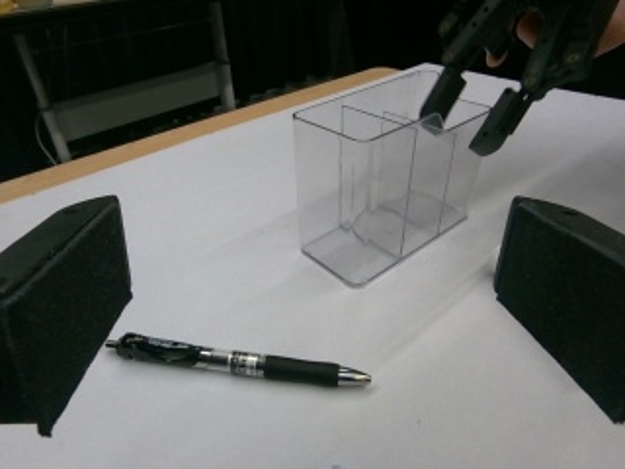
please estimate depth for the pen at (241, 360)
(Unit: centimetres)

22.3cm

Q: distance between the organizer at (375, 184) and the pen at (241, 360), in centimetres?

12.0cm

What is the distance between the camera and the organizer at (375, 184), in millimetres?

238mm

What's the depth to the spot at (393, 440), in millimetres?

197mm

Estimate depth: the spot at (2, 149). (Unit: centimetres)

166.9cm

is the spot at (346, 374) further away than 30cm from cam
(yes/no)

No

